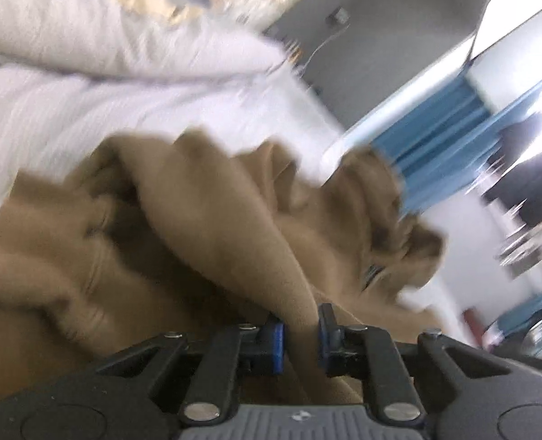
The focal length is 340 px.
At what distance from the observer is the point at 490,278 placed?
7.149ft

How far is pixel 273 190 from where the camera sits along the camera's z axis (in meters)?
0.395

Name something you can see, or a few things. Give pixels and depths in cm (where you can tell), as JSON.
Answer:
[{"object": "tan-brown hoodie", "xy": [222, 228]}, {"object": "pillow", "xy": [77, 44], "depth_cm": 26.3}]

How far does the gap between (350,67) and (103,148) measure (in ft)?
4.855

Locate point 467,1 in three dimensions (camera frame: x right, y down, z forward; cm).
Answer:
(76.6, -91.1, 99.4)

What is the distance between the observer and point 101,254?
0.553 feet

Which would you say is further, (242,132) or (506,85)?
(506,85)

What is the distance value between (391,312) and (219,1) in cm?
78.1

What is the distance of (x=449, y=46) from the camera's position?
1238mm

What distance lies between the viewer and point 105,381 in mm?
69

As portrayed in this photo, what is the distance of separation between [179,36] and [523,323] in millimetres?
2764

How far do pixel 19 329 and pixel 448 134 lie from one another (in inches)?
95.75

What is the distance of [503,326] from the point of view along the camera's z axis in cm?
211.6

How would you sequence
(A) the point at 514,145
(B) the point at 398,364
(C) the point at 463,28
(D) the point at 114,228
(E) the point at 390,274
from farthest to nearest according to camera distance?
(A) the point at 514,145, (C) the point at 463,28, (E) the point at 390,274, (D) the point at 114,228, (B) the point at 398,364

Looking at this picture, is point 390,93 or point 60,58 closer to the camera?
point 60,58

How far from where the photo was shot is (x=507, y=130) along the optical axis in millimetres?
1617

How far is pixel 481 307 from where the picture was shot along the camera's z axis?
2256 millimetres

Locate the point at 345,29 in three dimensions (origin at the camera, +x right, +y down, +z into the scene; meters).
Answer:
(0.334, -0.912, 1.407)
